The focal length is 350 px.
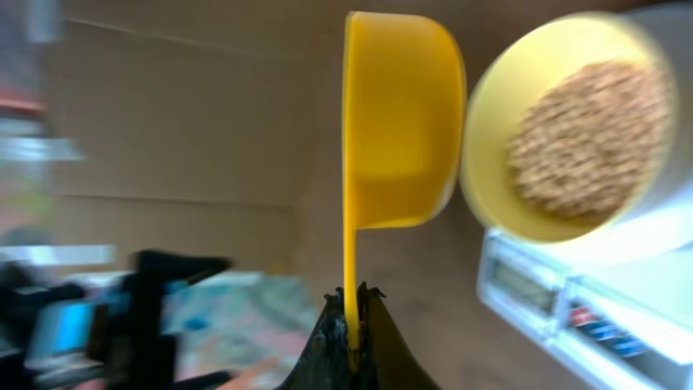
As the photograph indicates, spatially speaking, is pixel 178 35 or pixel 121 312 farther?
pixel 178 35

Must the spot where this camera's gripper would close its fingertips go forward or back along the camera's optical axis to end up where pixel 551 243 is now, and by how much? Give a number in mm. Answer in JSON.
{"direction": "forward", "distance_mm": 83}

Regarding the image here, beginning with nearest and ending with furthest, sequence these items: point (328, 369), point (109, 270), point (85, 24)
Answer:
point (328, 369) < point (85, 24) < point (109, 270)

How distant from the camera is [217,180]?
3.003 feet

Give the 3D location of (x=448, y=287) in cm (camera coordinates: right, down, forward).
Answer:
(11.4, 10.2, 37.8)

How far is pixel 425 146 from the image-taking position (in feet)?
0.309

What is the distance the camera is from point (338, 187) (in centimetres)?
72.5

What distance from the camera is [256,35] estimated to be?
0.858 m

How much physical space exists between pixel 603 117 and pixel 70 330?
36.4 centimetres

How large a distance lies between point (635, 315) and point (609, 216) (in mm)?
61

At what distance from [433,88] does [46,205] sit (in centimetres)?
102.3

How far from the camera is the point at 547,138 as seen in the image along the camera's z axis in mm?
213

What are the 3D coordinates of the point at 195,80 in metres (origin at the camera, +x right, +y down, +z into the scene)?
(-0.356, -0.271, 0.843)

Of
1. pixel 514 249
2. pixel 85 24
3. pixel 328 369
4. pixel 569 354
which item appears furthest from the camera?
pixel 85 24

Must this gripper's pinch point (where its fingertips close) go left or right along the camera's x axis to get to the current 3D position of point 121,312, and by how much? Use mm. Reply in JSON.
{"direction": "left", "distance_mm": 186}

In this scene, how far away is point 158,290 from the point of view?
1.057 ft

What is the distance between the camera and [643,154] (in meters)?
0.174

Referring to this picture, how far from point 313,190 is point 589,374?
2.400 feet

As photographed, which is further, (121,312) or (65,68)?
(65,68)

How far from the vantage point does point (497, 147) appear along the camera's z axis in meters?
0.241

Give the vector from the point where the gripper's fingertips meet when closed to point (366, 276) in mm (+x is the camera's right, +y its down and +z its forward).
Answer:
(38, 101, 480)

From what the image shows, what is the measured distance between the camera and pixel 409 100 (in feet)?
0.304

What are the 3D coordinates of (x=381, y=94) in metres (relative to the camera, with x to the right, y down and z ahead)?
(0.010, -0.025, 0.091)

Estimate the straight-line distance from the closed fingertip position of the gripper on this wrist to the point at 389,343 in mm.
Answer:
33

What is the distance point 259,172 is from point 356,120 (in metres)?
0.884

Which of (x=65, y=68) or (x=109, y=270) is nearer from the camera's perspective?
(x=65, y=68)

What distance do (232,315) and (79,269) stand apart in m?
0.408
